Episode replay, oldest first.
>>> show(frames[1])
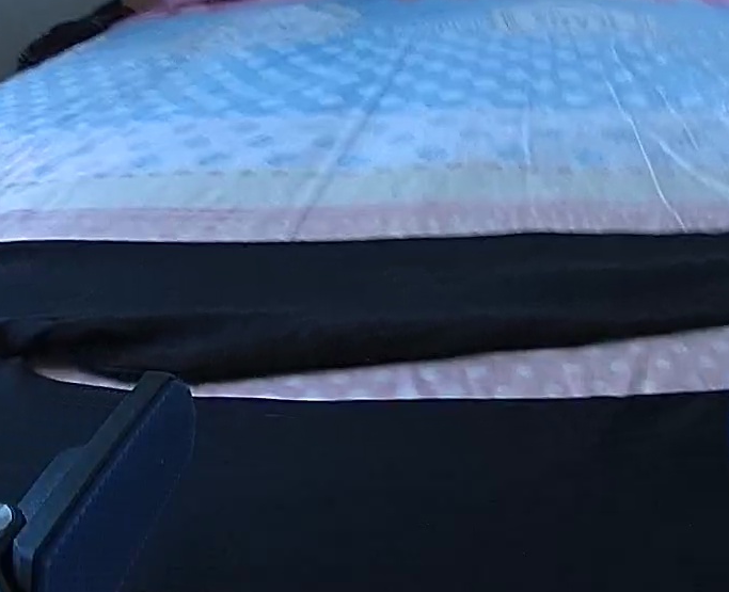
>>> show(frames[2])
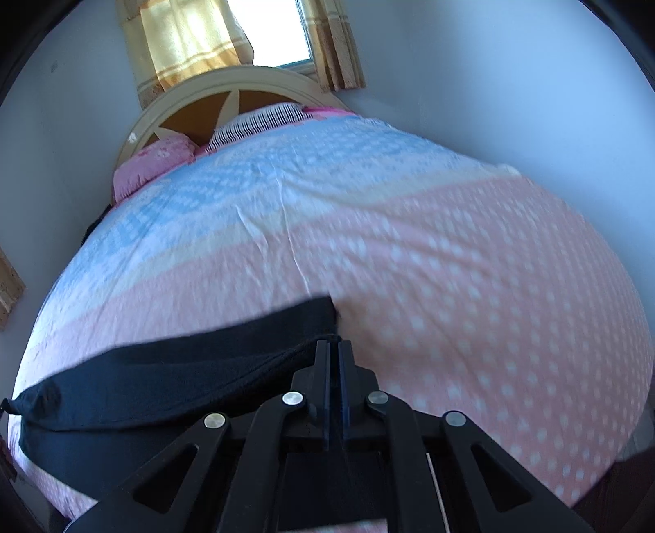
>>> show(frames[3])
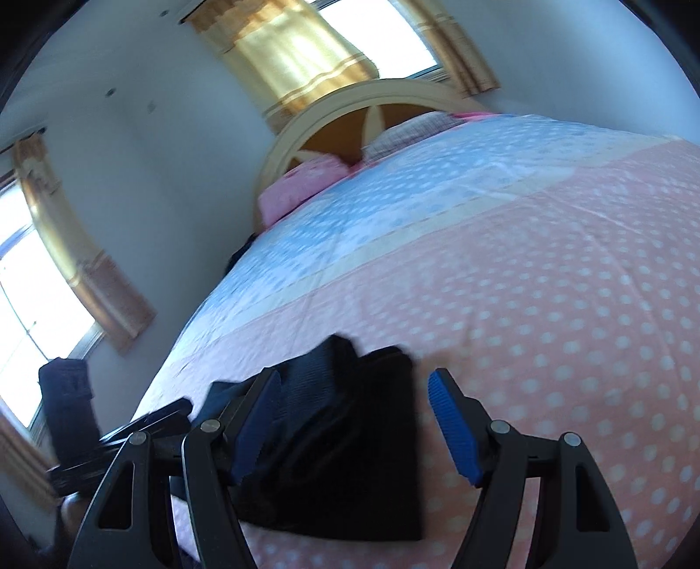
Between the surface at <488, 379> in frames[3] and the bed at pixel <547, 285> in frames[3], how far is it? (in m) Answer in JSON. {"result_m": 0.106}
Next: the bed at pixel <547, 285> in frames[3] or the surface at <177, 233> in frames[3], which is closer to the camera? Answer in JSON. {"result": "bed at pixel <547, 285> in frames[3]"}
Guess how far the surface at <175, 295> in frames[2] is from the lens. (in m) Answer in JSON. {"result_m": 0.313}
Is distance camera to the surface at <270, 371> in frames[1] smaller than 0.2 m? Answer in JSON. {"result": false}
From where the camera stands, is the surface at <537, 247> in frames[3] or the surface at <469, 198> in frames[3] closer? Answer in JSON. {"result": "surface at <537, 247> in frames[3]"}
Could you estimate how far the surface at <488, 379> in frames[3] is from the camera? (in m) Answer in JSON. {"result_m": 0.165}
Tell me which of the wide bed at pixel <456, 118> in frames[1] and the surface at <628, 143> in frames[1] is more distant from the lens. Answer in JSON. {"result": "wide bed at pixel <456, 118> in frames[1]"}
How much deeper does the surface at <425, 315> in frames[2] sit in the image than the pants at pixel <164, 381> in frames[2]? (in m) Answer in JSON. {"result_m": 0.049}
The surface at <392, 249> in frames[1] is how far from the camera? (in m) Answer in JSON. {"result_m": 0.452}
